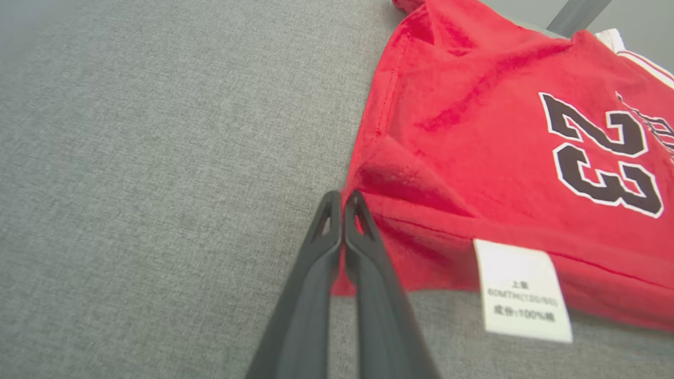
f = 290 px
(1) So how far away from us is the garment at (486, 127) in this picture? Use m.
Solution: The depth is 0.197 m.
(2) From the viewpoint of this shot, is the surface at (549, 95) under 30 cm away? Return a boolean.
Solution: True
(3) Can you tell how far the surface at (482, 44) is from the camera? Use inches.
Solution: The camera is 9.2 in from the surface at (482, 44).
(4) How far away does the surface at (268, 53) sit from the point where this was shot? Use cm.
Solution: Around 20.0 cm.
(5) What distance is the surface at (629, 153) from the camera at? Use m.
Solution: The depth is 0.207 m.
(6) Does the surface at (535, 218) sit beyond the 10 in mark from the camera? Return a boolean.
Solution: False
